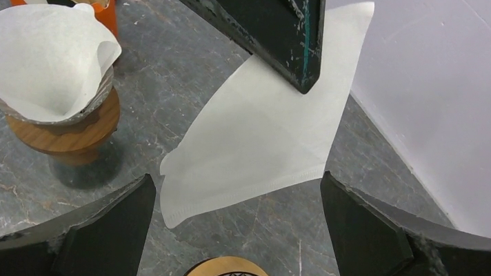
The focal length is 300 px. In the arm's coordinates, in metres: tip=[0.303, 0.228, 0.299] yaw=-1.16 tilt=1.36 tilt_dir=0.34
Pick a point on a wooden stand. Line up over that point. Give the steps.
Wooden stand: pixel (70, 143)
Where the gripper would land: (226, 193)
Error right in the image ~ -0.118 m
Error up in the image ~ 0.077 m
Image right, in the arm's axes = (cos(yaw), sin(yaw)) = (cos(-1.16), sin(-1.16)) = (0.399, -0.917)
Image up, in the arm's axes = (-sin(yaw), cos(yaw)) = (0.917, 0.399)
Move = error right * image right + error up * image up = -0.118 * (0.399, -0.917) + 0.077 * (0.917, 0.399) = (0.024, 0.139) m
Goal = tip + move = (0.303, 0.228) + (0.024, 0.139) = (0.327, 0.367) m
Length of the move = sqrt(0.024**2 + 0.139**2) = 0.141 m
Lined up before the move (within 0.02 m)? 0.141 >= 0.02, so no
